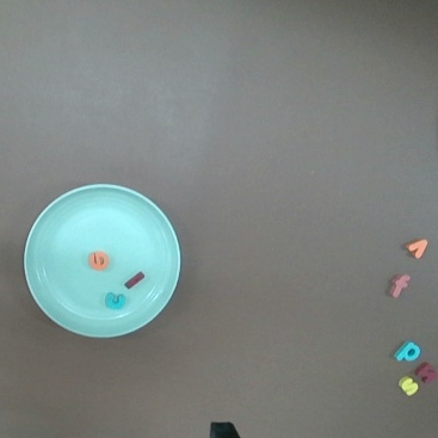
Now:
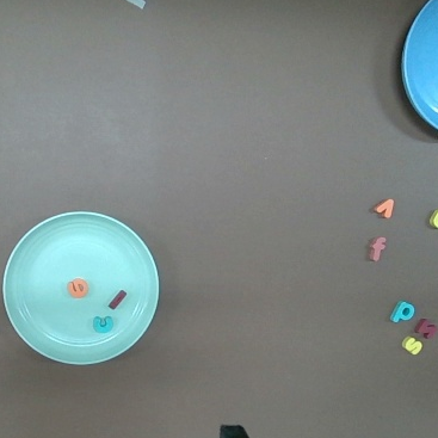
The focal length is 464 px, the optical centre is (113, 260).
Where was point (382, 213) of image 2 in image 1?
[413, 251]
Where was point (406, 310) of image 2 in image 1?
[411, 351]
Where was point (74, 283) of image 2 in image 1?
[96, 255]
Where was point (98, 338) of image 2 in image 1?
[107, 313]
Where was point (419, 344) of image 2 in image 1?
[415, 386]
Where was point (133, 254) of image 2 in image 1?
[159, 239]
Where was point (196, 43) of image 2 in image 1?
[271, 40]
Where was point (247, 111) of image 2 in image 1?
[305, 121]
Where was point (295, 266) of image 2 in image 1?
[314, 285]
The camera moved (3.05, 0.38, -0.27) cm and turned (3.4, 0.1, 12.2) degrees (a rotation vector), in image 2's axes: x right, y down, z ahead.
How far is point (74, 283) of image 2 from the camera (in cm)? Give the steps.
Match in image 1: (96, 255)
Lens distortion: small
Corrected for the turn = (96, 255) rotated by (-3.4, -0.1, -12.2) degrees = (97, 286)
Shift in x = 97 - 74 = 23 px
Pixels from centre = 97 - 113 = -16 px
Depth = (focal length * move right - pixels from centre * move ahead) / shift = (464 * 3.05 - (-16) * (-0.27)) / 23 = (1415.2 - 4.32) / 23 = 1410.88 / 23 = 61.3 cm
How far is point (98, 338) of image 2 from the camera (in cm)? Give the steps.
Match in image 1: (107, 313)
Lens distortion: small
Corrected for the turn = (107, 313) rotated by (-3.4, -0.1, -12.2) degrees = (121, 341)
Shift in x = 121 - 98 = 23 px
Pixels from centre = 121 - 113 = 8 px
Depth = (focal length * move right - pixels from centre * move ahead) / shift = (464 * 3.05 - 8 * (-0.27)) / 23 = (1415.2 - (-2.16)) / 23 = 1417.36 / 23 = 61.6 cm
